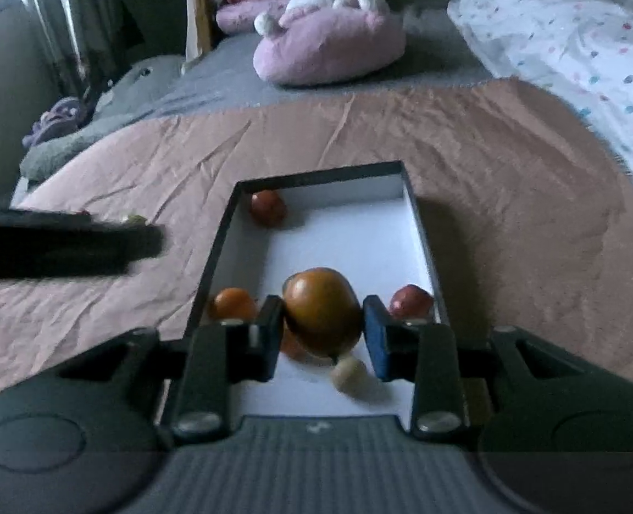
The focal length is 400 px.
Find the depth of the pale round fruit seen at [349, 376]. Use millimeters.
The pale round fruit seen at [349, 376] sits about 254 millimeters away.
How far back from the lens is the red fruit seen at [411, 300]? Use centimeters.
28.4 centimeters or so.
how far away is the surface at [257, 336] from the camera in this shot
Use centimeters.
10.3 centimeters, roughly.
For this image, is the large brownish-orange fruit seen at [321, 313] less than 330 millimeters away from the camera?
Yep
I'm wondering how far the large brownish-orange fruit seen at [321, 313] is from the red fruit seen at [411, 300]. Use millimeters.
161 millimeters
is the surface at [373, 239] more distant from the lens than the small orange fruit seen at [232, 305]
Yep
